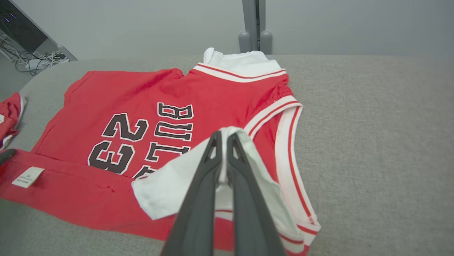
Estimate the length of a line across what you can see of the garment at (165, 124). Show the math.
Actual size ≈ 40.6 cm
Edge pixels: (50, 213), (260, 52)
Size in the image = √((260 − 50)² + (213 − 52)²) = 265 px
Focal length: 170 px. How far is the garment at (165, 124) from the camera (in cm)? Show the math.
Distance from the camera = focal length × actual size / size in the image = 170 × 40.6 / 265 = 26.0 cm
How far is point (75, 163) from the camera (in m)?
0.247
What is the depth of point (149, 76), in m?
0.307
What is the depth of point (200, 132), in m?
0.230
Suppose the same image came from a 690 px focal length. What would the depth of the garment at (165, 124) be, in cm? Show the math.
Distance from the camera = focal length × actual size / size in the image = 690 × 40.6 / 265 = 105.7 cm
